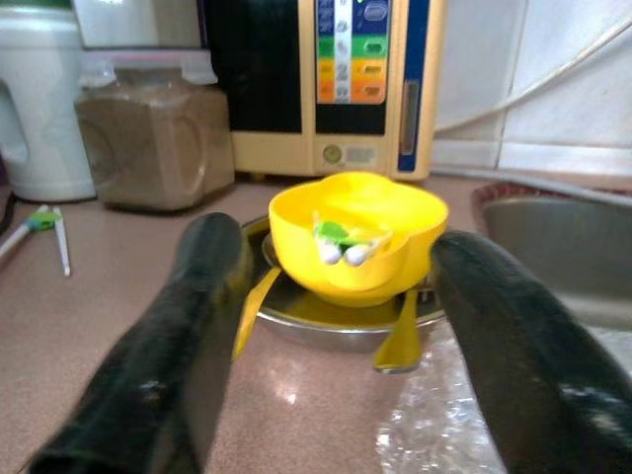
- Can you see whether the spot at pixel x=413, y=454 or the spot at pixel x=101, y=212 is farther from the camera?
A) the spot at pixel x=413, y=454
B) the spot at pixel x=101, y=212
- B) the spot at pixel x=101, y=212
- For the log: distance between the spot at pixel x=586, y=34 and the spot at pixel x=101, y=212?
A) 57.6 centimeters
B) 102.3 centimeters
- A) 57.6 centimeters
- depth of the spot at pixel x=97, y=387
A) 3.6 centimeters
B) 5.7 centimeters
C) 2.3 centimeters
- B) 5.7 centimeters
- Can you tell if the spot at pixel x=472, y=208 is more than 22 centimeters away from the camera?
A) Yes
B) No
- A) Yes
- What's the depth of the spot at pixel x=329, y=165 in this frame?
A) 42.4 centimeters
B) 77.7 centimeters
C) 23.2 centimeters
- A) 42.4 centimeters
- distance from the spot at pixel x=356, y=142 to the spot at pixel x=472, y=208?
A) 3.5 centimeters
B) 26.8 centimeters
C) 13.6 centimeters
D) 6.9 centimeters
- C) 13.6 centimeters
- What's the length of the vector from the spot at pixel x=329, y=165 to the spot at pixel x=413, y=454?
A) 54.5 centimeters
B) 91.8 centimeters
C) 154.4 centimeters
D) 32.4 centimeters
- D) 32.4 centimeters
